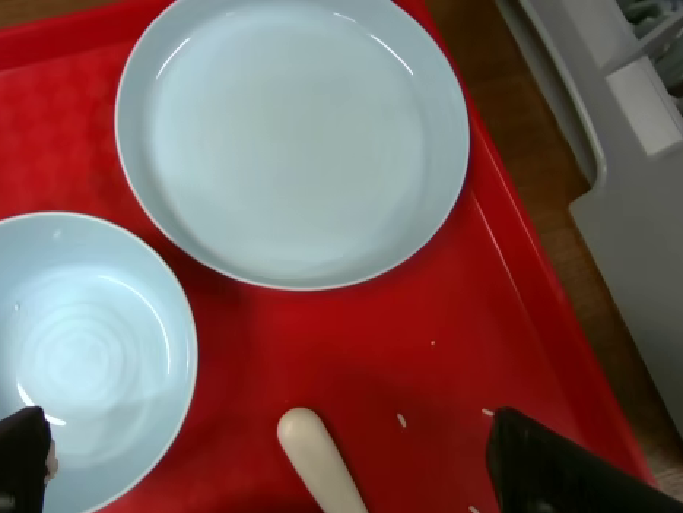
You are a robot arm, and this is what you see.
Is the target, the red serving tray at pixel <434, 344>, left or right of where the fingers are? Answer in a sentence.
The side of the gripper that the red serving tray at pixel <434, 344> is on is the right.
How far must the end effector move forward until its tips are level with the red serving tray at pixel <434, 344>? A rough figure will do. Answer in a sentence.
The axial distance from the jaws to the red serving tray at pixel <434, 344> is 5 in.
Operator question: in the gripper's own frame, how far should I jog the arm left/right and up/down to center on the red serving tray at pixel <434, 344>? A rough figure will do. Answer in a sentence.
The gripper should go 3 in to the right and 3 in down.
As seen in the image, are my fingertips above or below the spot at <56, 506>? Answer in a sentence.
The fingertips appear above the spot at <56, 506> in the image.
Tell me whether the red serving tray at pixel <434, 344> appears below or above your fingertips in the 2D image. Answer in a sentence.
In the 2D image, the red serving tray at pixel <434, 344> is above the fingertips.
